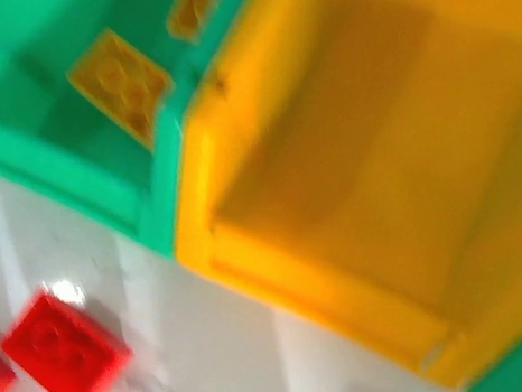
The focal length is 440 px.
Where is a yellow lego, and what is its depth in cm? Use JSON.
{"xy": [120, 81], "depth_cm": 20.6}
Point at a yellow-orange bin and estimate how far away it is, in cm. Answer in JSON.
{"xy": [394, 174], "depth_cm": 20.4}
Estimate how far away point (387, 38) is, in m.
0.215
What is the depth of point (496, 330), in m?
0.137
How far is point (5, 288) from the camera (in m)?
0.221
